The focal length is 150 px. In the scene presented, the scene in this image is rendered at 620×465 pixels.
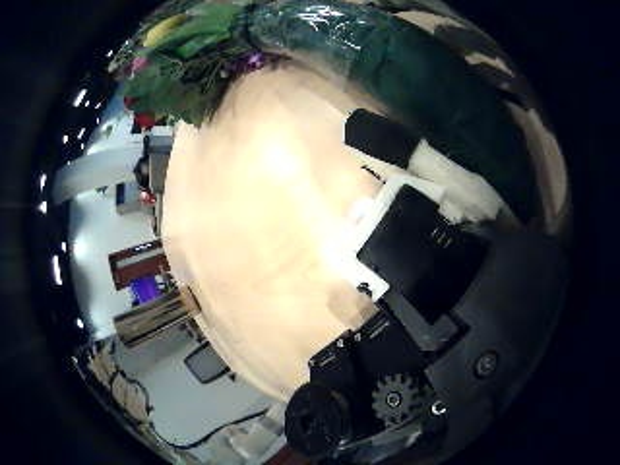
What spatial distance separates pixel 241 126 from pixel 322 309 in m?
0.167

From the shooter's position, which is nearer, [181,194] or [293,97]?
[293,97]

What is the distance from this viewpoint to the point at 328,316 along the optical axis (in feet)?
0.331

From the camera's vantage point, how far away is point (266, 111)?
90 millimetres

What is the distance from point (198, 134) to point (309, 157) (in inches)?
7.49

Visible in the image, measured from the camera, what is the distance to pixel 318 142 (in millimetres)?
78

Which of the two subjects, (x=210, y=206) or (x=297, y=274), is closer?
(x=297, y=274)

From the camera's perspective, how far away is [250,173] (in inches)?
4.35

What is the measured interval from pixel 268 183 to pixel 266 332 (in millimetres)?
173

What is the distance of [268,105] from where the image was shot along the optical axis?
8.8cm

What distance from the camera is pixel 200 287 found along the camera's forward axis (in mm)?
271

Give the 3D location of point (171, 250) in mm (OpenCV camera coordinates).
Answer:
(-487, 79, 410)

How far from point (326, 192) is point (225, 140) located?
120mm

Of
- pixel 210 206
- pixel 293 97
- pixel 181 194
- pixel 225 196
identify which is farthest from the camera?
pixel 181 194

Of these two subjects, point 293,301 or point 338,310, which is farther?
point 293,301

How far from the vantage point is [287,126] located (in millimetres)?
85

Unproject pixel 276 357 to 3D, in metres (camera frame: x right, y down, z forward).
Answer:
(-0.043, 0.188, 0.168)

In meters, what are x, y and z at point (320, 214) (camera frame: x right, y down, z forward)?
(0.009, -0.009, 0.087)

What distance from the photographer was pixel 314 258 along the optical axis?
0.096 m

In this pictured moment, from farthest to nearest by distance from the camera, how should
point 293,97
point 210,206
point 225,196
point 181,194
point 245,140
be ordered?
point 181,194 > point 210,206 > point 225,196 > point 245,140 > point 293,97

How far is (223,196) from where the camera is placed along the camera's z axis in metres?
0.137

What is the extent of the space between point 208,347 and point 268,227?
211.7 cm

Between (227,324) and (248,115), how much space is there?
334 millimetres
